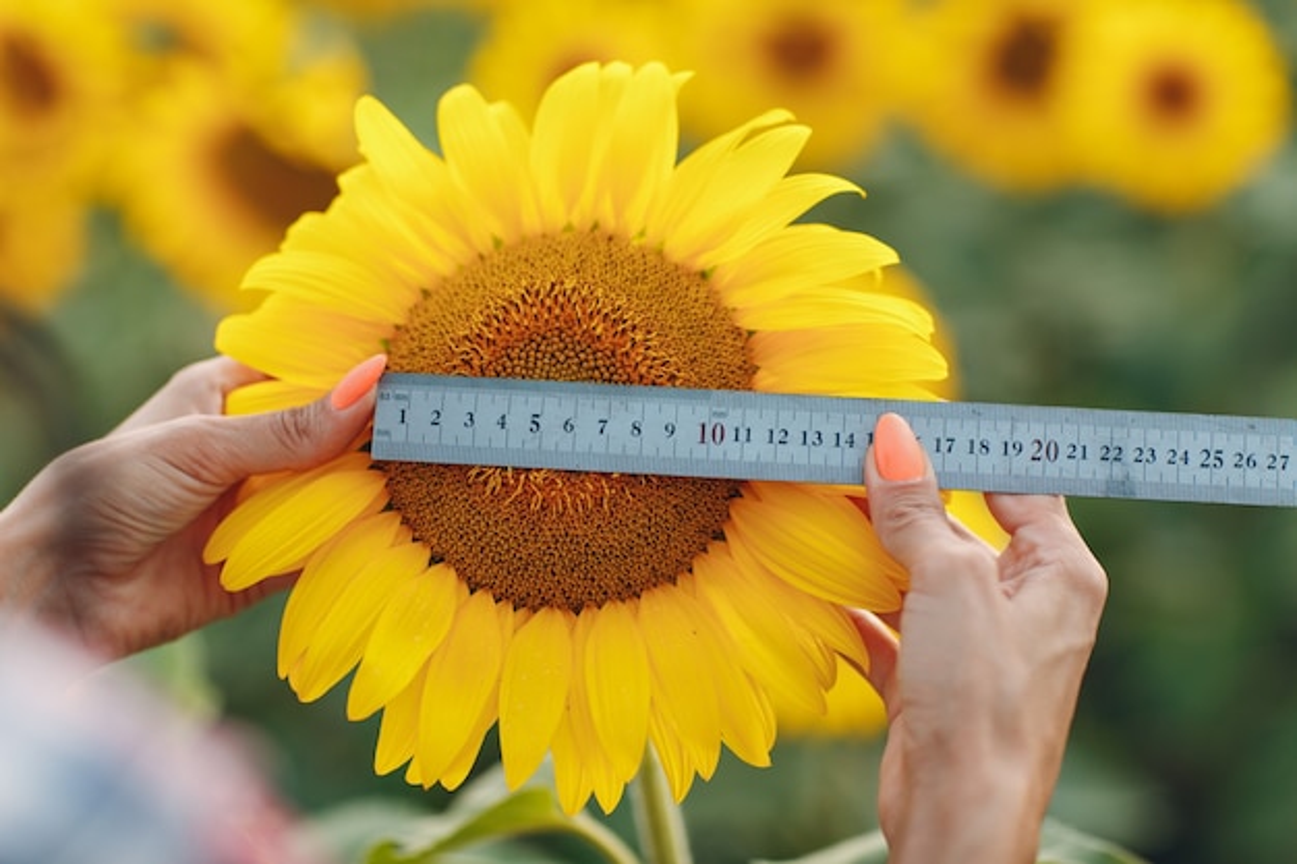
**Question:** how wide would u say the yellow petal seen at (846, 361) is
Reply in plain English.
**Answer:** Approximately 2.0 cm.

**Question:** Let me check the distance from the yellow petal seen at (846, 361) to the sunflower center disc seen at (568, 340). Reply in plain English.
**Answer:** Around 8.4 cm.

**Question:** Does the width of the sunflower center disc seen at (568, 340) exceed 20 cm? (Y/N)
**Answer:** N

